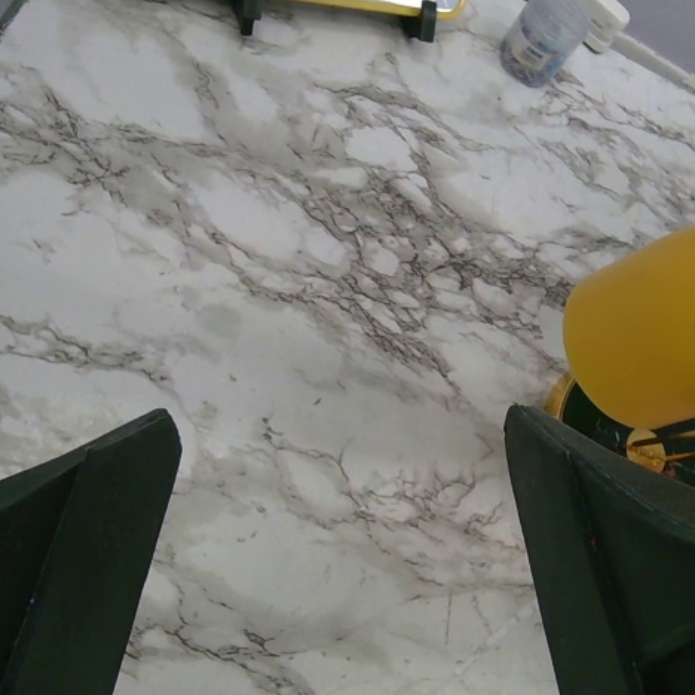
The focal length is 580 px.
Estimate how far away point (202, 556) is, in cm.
32.4
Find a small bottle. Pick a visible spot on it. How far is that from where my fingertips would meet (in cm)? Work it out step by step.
Where the fingertips would meet: at (341, 419), depth: about 14.9 cm
Small bottle: at (550, 27), depth: about 48.4 cm
Forward = object depth - fingertip depth = 48.4 - 14.9 = 33.5 cm
Right of the fingertips: about 15.9 cm
Down from the fingertips: about -28.6 cm
Straight-line distance = sqrt(forward^2 + right^2 + down^2) = sqrt(33.5^2 + 15.9^2 + (-28.6)^2) = 46.8 cm
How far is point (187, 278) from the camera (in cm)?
37.1
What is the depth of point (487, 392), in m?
0.417
